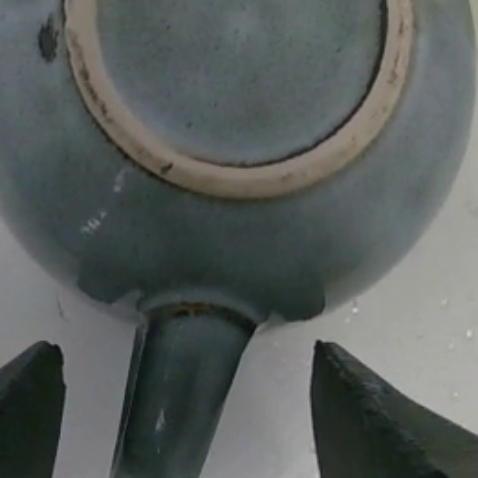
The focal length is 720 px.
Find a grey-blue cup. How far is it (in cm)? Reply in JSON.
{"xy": [218, 72], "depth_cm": 10.6}
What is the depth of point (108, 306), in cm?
12.4
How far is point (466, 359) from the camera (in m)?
0.196
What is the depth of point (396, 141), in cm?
11.1
